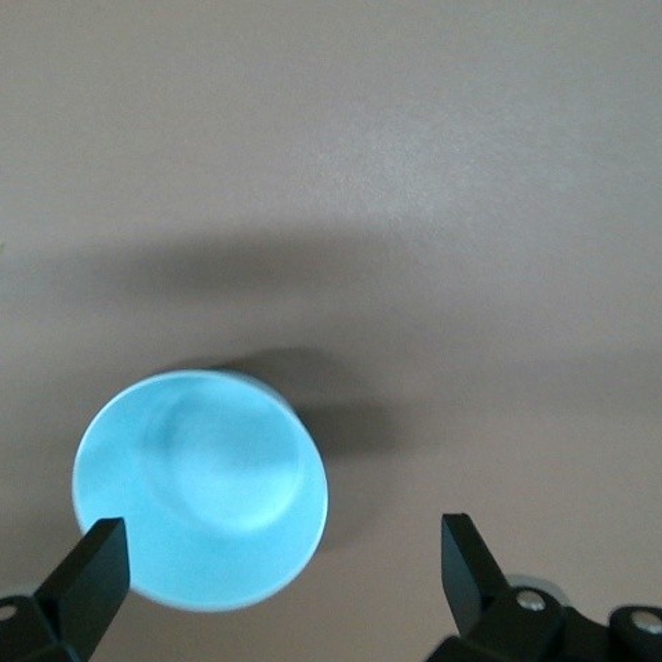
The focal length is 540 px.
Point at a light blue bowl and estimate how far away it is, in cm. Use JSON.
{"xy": [208, 465], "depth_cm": 29.3}
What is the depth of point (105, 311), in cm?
28.0
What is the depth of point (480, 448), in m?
0.285
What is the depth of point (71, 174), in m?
0.267
